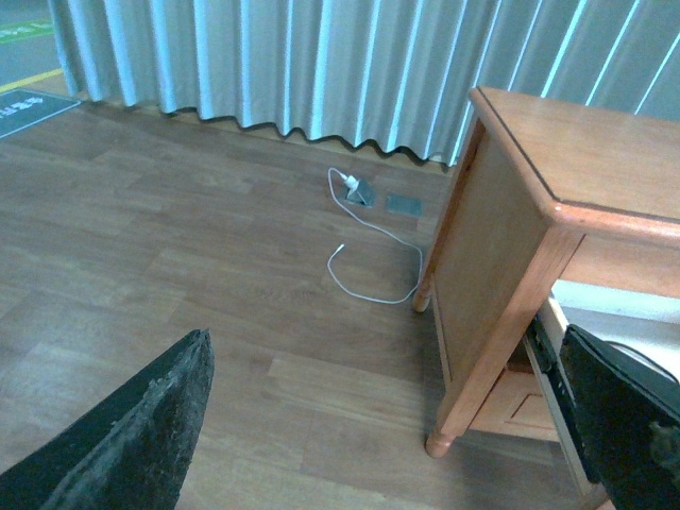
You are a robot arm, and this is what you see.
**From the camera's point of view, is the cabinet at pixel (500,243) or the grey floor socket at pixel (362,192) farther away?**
The grey floor socket

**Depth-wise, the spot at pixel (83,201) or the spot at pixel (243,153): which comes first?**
The spot at pixel (83,201)

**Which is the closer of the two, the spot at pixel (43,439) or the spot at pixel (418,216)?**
The spot at pixel (43,439)

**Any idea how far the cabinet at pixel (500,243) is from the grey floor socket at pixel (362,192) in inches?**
37.0 inches

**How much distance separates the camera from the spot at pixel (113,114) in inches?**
65.4 inches

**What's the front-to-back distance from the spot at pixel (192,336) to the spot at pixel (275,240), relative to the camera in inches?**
42.6 inches

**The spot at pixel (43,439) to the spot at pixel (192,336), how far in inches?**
30.2 inches

